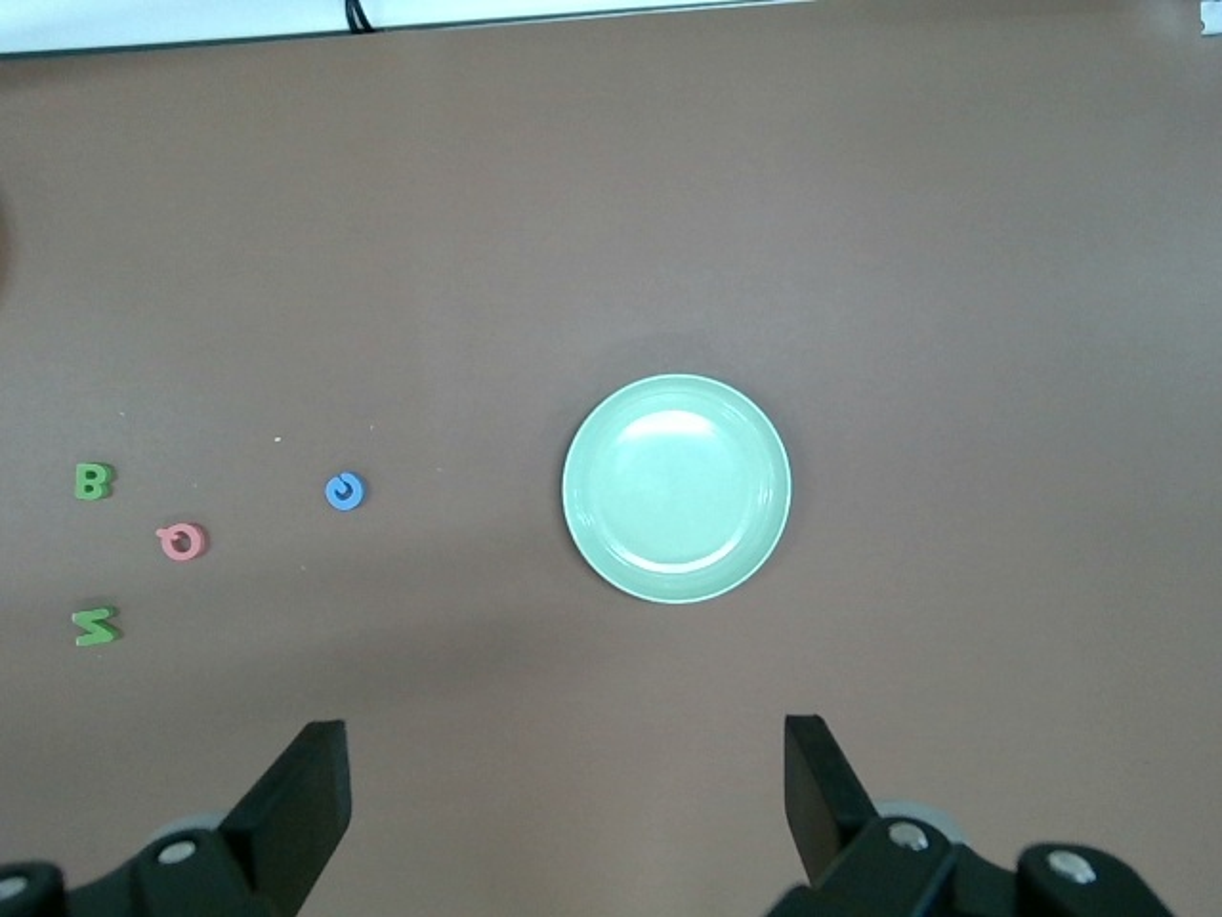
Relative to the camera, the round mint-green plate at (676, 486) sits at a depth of 66 cm.
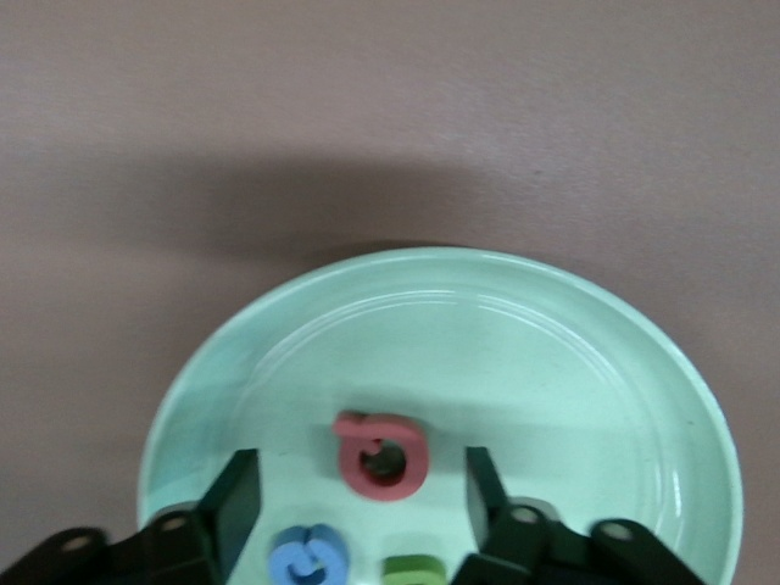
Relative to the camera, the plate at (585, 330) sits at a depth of 15 cm.
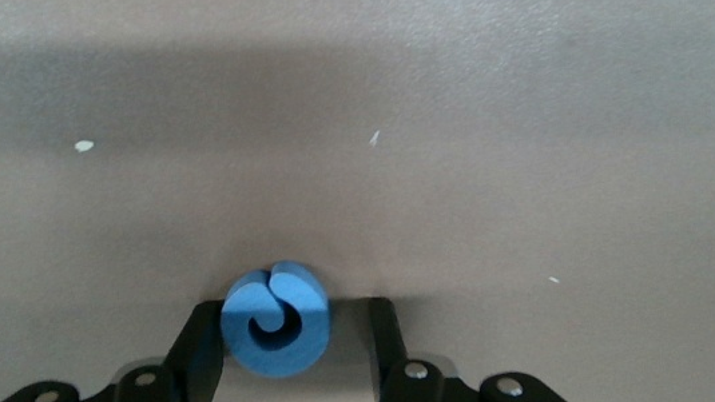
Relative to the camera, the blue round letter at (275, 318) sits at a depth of 14 cm.
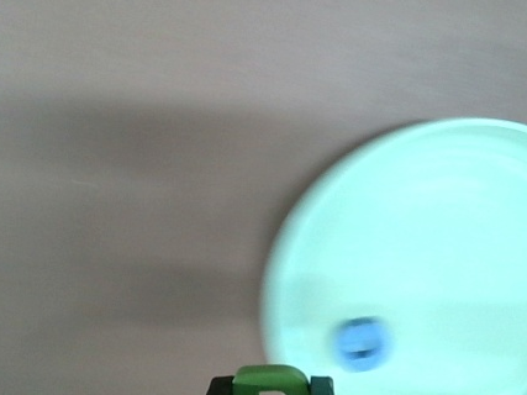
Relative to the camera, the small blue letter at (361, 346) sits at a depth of 27 cm.
